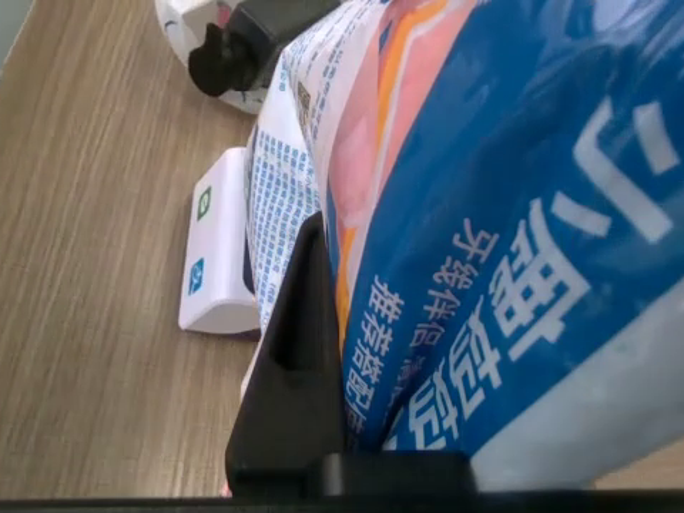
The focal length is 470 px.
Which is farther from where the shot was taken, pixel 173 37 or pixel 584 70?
pixel 173 37

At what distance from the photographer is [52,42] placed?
261mm

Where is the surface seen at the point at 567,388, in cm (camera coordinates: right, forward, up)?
(2.4, 5.0, -1.4)

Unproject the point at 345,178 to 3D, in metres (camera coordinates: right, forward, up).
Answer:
(0.001, 0.075, 0.013)

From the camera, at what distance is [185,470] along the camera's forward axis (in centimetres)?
21.6

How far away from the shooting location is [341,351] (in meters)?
0.08

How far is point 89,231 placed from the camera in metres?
0.23

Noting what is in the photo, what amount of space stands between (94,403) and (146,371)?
2.6 centimetres

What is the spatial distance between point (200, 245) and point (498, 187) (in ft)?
0.67

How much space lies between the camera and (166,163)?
272 mm

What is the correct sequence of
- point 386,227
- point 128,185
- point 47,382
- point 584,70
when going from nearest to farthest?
point 584,70, point 386,227, point 47,382, point 128,185

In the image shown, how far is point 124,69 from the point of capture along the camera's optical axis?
0.924ft

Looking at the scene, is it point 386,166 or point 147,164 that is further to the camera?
point 147,164

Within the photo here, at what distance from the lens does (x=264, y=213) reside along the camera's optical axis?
13.7 centimetres

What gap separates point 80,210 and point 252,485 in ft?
0.70

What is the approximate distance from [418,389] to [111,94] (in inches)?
10.76

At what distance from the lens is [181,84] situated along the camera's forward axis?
0.30 m

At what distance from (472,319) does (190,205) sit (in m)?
0.24

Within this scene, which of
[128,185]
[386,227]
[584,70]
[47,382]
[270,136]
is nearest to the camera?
[584,70]

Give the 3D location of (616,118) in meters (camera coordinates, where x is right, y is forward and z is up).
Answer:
(0.024, 0.041, 0.012)

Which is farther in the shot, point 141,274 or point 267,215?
point 141,274

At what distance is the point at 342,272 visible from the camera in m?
0.08

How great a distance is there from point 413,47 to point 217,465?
0.22 metres
